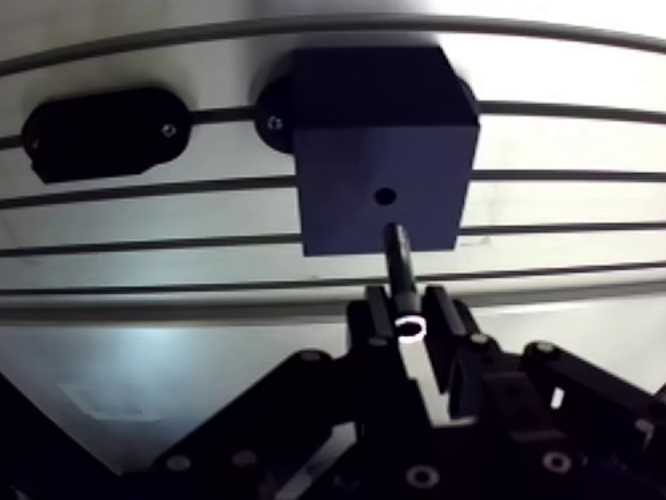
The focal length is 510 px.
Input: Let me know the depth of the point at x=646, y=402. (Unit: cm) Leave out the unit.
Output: 10.5
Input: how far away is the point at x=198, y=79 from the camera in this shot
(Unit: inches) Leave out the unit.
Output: 9.6
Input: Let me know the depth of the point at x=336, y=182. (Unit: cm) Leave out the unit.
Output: 21.1
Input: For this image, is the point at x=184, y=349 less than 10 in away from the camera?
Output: No.
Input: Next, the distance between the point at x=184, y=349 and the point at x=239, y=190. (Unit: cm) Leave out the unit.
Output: 17.8
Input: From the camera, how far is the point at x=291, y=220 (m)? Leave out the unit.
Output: 0.325
